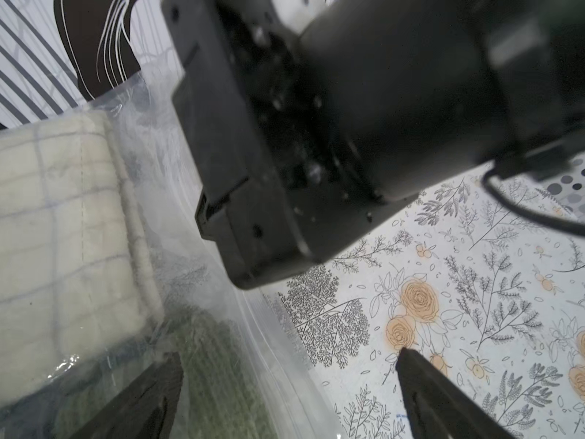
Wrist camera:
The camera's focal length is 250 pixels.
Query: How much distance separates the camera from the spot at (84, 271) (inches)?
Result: Approx. 6.5 in
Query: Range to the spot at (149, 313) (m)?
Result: Approx. 0.172 m
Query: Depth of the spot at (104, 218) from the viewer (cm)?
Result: Approx. 18.9 cm
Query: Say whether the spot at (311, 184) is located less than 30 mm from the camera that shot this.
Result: No
